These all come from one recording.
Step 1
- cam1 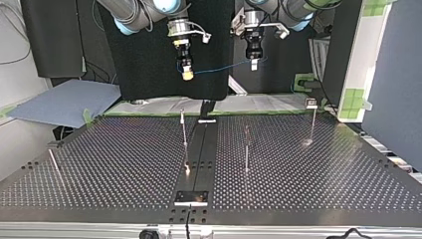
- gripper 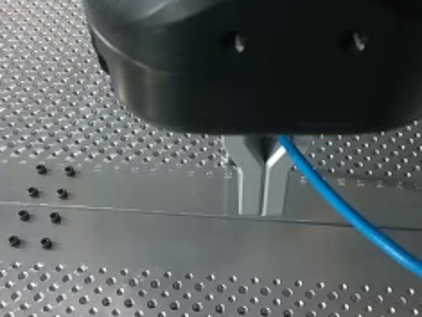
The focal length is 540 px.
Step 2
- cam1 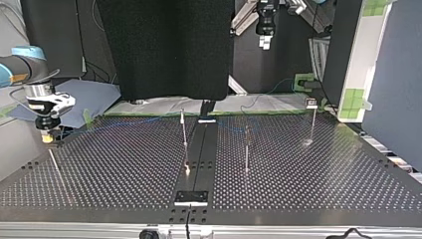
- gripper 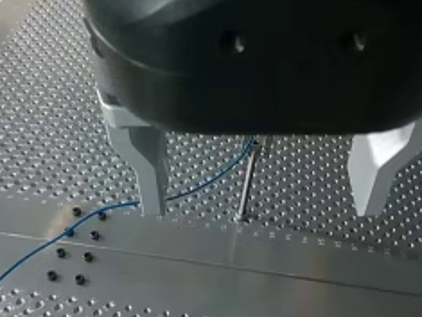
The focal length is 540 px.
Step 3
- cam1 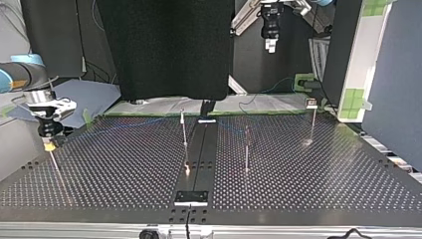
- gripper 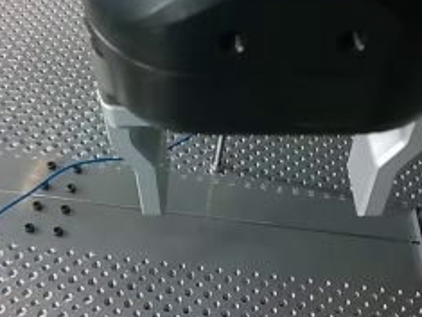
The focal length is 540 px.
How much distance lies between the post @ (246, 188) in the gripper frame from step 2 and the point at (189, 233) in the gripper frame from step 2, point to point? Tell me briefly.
Somewhere around 87 mm.
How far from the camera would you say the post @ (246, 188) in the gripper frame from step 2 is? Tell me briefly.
Depth: 640 mm.
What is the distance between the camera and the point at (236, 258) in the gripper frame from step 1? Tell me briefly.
Looks like 511 mm.
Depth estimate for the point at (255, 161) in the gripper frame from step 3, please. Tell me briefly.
Roughly 700 mm.
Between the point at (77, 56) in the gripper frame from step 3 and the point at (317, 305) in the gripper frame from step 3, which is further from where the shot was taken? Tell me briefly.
The point at (77, 56) in the gripper frame from step 3 sits farther back.
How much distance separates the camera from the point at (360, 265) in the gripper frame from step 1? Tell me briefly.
Around 506 mm.
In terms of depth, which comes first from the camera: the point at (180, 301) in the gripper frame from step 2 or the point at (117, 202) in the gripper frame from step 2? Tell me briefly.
The point at (180, 301) in the gripper frame from step 2 sits closer.
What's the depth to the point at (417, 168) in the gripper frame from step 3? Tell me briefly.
That's 725 mm.
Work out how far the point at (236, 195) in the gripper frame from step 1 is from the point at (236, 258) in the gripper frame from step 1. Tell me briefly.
roughly 75 mm
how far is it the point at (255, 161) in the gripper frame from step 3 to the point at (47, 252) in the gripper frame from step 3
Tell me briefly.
My estimate is 278 mm.
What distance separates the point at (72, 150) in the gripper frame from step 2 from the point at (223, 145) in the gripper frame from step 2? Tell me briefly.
Best guess: 204 mm.
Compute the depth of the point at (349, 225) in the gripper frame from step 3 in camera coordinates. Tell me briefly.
Roughly 647 mm.
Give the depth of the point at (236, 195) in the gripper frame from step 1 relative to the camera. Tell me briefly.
560 mm from the camera.
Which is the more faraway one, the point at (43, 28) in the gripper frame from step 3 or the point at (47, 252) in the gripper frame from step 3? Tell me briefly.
The farther one is the point at (43, 28) in the gripper frame from step 3.
